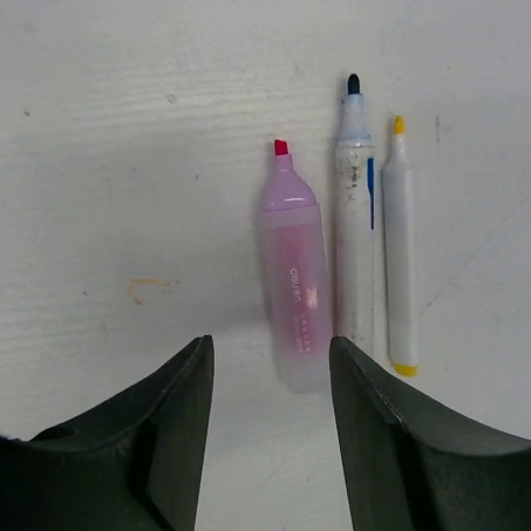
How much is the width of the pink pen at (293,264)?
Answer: 2.6 cm
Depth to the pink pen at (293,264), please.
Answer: 18.8 cm
